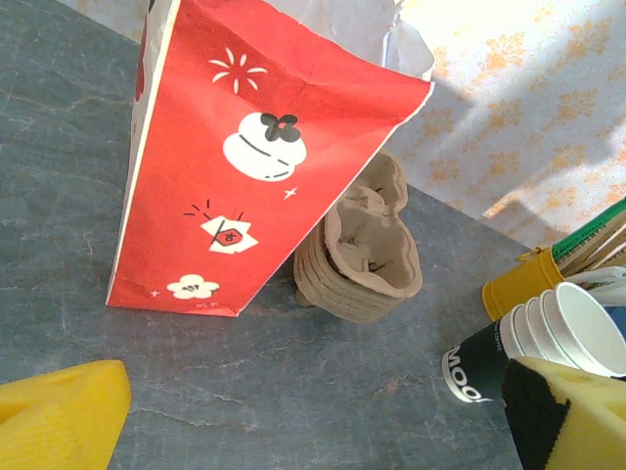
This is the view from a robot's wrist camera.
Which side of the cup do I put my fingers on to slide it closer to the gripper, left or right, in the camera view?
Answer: Right.
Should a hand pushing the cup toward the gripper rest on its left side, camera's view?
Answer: No.
